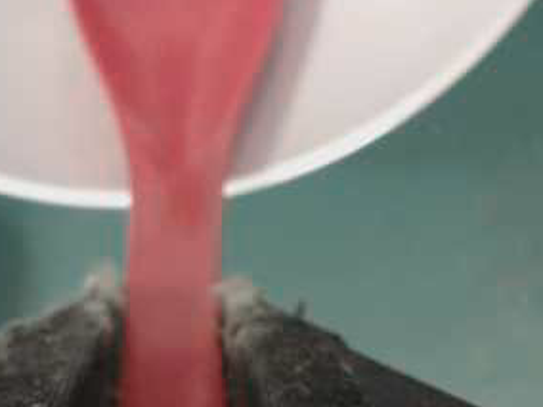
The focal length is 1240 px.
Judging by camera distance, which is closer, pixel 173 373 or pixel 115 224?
pixel 173 373

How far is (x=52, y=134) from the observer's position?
209 mm

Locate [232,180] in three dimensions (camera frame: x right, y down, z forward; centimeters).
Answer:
(-0.6, -0.4, 20.0)

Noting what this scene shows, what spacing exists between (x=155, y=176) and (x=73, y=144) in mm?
43

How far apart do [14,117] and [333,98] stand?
5.4cm

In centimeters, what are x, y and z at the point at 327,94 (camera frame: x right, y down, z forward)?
(0.9, -1.8, 20.6)

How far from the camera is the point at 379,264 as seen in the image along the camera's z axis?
0.277 metres

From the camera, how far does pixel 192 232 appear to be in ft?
0.539

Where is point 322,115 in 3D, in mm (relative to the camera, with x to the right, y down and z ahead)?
(8, -14, 203)

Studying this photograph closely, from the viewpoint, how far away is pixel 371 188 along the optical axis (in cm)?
27.1

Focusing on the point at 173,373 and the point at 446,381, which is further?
the point at 446,381

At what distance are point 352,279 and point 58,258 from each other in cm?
6.7

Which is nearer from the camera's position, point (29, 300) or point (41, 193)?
point (41, 193)

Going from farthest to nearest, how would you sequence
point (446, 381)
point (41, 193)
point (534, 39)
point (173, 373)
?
1. point (446, 381)
2. point (534, 39)
3. point (41, 193)
4. point (173, 373)

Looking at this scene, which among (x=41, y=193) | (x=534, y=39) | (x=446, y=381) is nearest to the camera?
(x=41, y=193)

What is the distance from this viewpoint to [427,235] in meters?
0.274

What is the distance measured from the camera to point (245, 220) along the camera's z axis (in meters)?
0.275

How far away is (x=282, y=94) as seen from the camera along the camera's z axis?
211 millimetres

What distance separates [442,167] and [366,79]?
70mm

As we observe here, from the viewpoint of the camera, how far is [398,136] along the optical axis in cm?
26.7

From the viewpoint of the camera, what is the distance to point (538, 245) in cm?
27.4

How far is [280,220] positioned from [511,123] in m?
0.053

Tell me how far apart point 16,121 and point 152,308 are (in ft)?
0.214
